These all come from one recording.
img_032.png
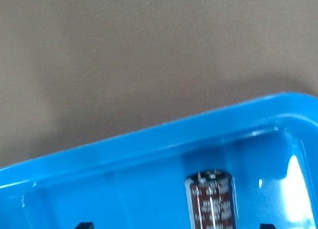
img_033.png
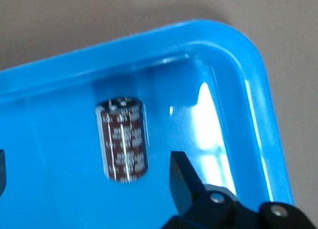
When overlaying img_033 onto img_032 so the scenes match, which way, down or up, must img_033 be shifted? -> down
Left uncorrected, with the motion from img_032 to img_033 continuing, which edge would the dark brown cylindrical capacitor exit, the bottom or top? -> top
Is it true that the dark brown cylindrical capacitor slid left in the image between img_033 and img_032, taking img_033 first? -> no
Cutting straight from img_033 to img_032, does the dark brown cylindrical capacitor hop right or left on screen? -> right
